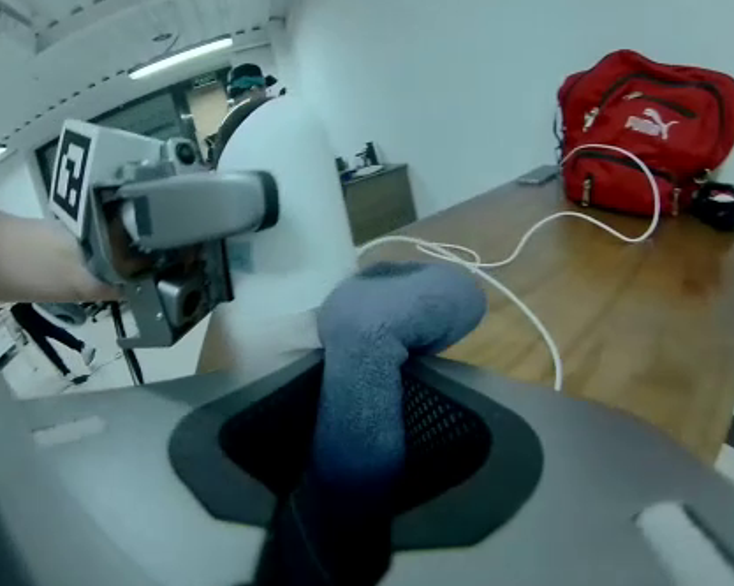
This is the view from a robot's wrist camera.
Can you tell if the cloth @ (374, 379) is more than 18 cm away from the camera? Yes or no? no
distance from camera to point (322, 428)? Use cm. 10.1 cm
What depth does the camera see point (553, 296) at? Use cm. 28.3 cm
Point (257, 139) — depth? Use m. 0.098 m
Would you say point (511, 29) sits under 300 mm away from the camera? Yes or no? no
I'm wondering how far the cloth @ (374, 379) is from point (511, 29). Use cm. 103.2 cm
